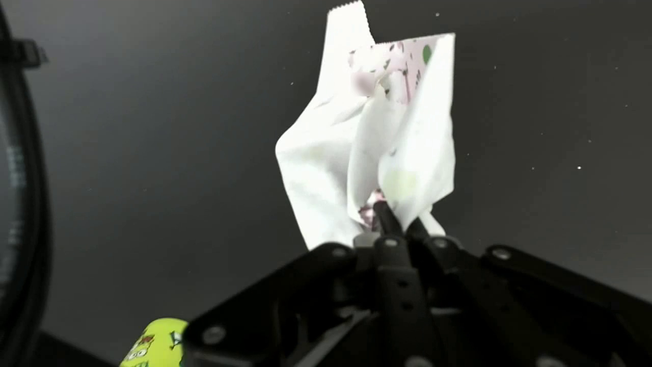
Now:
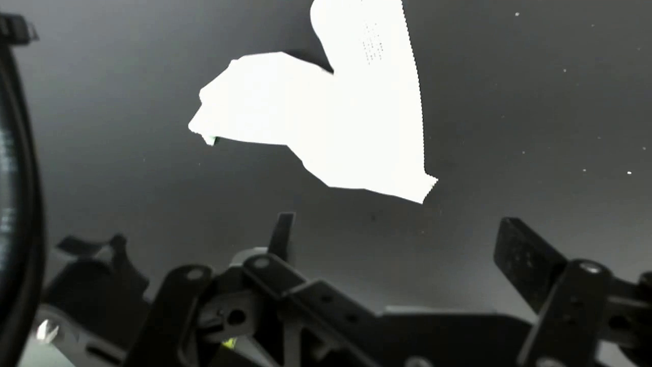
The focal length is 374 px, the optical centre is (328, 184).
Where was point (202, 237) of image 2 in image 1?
[157, 266]
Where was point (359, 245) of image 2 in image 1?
hidden
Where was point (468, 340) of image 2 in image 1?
on the gripper
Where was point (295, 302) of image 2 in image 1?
on the gripper
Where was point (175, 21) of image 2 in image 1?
[104, 46]
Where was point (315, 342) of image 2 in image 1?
on the gripper
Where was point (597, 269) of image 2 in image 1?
on the gripper
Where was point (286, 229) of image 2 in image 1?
on the gripper
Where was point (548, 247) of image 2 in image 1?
on the gripper
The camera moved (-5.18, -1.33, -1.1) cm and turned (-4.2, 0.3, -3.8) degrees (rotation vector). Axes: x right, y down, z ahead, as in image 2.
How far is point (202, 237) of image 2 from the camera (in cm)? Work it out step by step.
Same point in image 1: (157, 266)
Lens distortion: small
With the camera's turn undone = (157, 266) rotated by (4.2, -0.3, 3.8) degrees = (153, 226)
Shift in x = 153 − 202 = -49 px
Pixels from centre = 153 − 328 = -175 px
Depth = (focal length × move right − pixels from centre × move ahead) / shift = (374 × (-5.18) − (-175) × (-1.1)) / (-49) = (-1937.32 − 192.5) / (-49) = -2129.82 / (-49) = 43.5 cm
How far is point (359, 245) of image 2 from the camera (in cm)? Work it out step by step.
Same point in image 1: hidden, so can't triangulate
Depth by eye ≈ 40.9 cm
